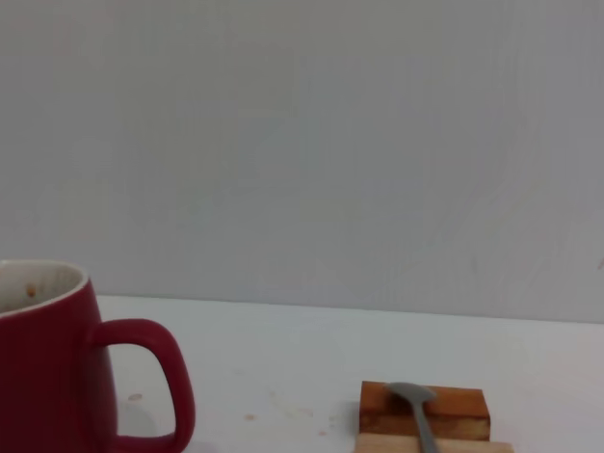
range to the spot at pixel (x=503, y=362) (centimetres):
36.8
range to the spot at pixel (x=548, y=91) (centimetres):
39.2
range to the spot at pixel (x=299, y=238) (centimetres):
44.7
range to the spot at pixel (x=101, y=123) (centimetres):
44.1
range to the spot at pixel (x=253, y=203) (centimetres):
44.4
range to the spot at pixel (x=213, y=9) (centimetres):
40.4
